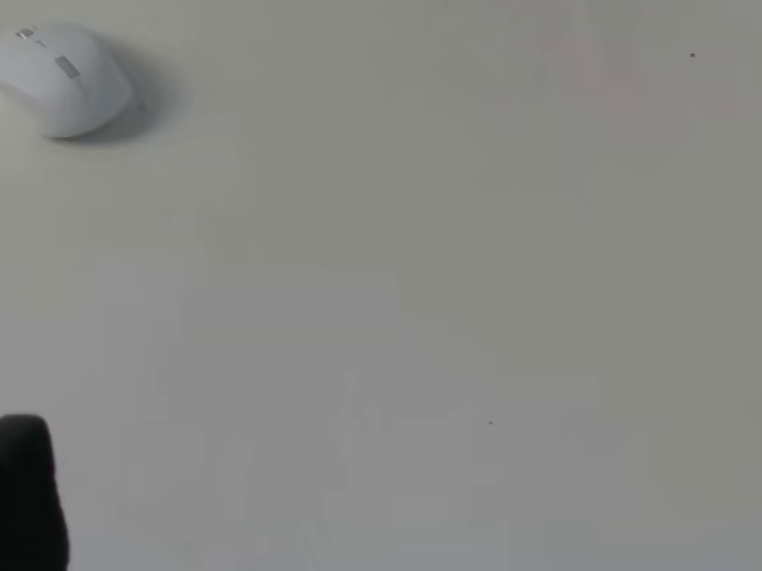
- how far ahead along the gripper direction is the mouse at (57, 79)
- 38.0 cm
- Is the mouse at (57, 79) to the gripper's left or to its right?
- Left
